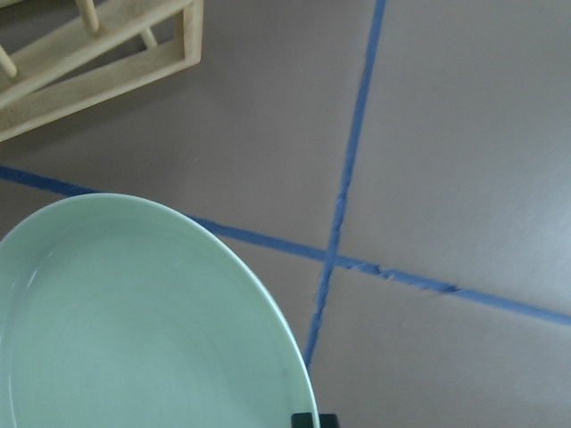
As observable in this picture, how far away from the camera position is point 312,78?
39.3 cm

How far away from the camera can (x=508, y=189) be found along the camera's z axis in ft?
1.35

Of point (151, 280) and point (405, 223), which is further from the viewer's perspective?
point (405, 223)

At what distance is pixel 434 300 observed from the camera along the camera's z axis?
39.2 centimetres

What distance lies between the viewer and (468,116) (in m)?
0.41

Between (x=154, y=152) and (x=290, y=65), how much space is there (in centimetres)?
15.0

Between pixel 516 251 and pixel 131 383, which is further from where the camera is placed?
pixel 516 251

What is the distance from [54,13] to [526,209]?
482 mm

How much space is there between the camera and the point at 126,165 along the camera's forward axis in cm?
36.9

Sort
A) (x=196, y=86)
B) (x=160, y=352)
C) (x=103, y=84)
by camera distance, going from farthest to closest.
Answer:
(x=196, y=86) > (x=103, y=84) > (x=160, y=352)

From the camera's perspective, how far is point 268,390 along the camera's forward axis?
0.17m

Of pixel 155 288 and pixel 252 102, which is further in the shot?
pixel 252 102

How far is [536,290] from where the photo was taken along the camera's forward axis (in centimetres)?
40.8

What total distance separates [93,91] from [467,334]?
40.4 cm

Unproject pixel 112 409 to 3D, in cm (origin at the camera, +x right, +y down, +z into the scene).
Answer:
(-8.1, 9.1, 19.3)

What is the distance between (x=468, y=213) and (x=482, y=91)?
125 mm

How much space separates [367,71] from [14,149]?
32.4cm

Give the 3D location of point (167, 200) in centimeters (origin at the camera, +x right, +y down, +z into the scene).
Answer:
(-10.6, -1.4, 37.2)

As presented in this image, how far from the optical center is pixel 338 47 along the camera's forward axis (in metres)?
0.40

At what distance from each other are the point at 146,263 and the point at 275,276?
0.646ft

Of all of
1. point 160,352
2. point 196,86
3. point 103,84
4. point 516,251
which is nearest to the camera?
point 160,352

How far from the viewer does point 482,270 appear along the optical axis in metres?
0.40

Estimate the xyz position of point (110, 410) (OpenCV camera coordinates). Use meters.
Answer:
(-0.082, 0.091, 0.193)
